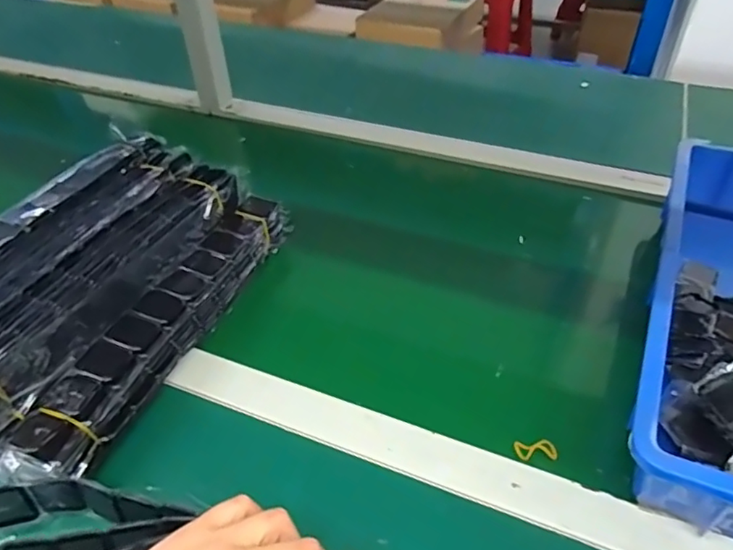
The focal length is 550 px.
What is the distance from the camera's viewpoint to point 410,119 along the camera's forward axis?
1.016 metres

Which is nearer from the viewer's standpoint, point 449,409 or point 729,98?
point 449,409

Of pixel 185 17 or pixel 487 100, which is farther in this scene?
pixel 487 100

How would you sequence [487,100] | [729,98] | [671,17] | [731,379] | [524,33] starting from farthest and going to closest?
[524,33]
[671,17]
[487,100]
[729,98]
[731,379]

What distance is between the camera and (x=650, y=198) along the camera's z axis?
25.37 inches

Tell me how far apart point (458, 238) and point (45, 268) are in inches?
17.21

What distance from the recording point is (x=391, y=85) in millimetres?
989

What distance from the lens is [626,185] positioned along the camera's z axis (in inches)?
26.38

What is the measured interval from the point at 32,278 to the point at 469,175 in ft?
1.582

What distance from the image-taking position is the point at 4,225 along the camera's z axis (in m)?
0.501

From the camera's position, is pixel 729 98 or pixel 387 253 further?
pixel 729 98

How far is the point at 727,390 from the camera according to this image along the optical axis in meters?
0.411

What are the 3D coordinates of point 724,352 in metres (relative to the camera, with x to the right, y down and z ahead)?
(0.293, 0.063, 0.453)

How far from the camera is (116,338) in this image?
461 mm

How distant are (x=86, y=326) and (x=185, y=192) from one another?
0.172 m

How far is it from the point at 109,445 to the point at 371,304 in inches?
13.10

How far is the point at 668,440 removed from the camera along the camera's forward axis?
39.2cm

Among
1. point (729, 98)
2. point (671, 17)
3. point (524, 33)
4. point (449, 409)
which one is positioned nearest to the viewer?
point (449, 409)

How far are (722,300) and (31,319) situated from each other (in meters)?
0.602

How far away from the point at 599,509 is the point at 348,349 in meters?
0.348

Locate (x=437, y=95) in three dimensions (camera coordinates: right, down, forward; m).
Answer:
(0.129, -0.327, 1.004)

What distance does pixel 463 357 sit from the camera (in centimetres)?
65.6

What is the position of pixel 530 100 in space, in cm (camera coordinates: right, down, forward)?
(29.1, -31.0, 98.1)
